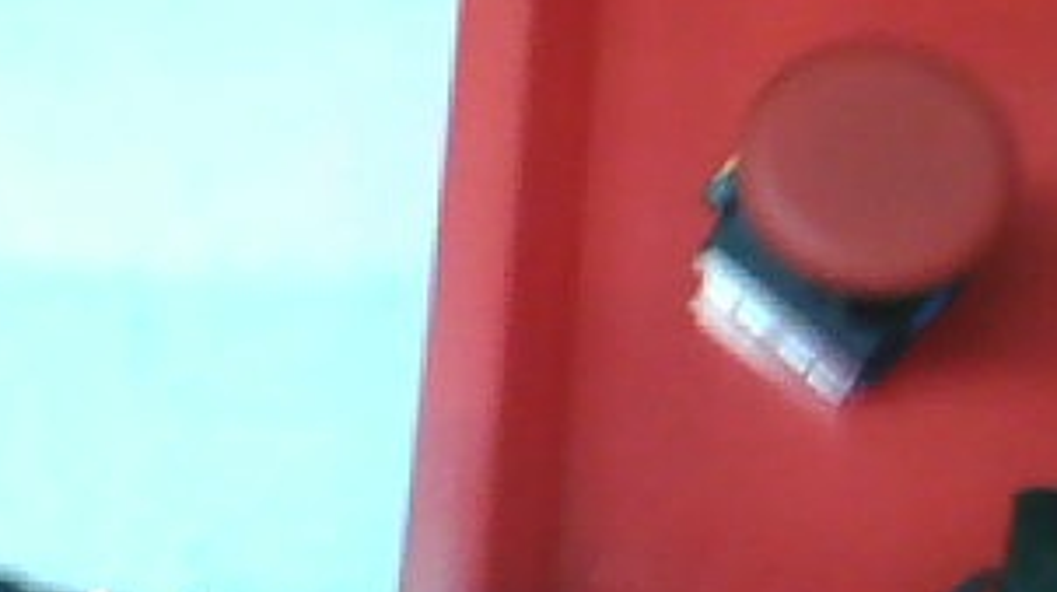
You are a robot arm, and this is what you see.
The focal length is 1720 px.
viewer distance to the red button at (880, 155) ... 0.241 meters
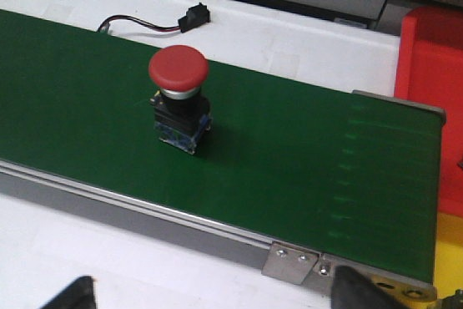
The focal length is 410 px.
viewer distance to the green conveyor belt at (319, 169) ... 0.318 meters
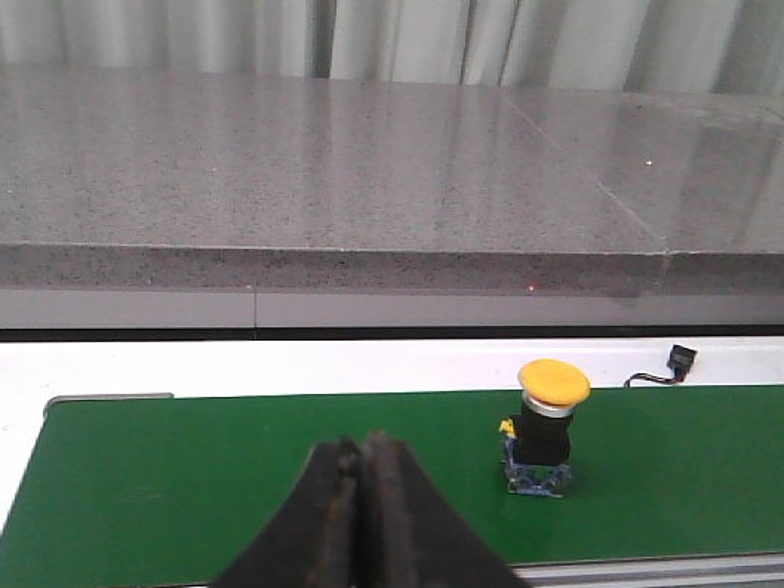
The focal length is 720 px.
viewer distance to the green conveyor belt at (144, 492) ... 0.403 meters
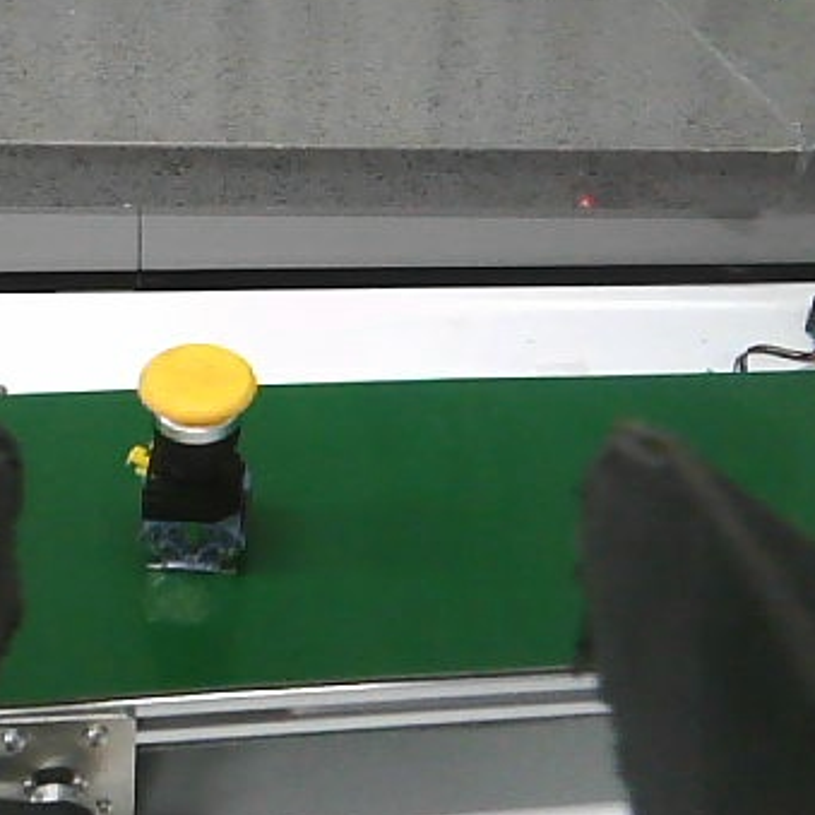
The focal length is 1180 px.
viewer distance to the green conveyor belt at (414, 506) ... 0.438 meters
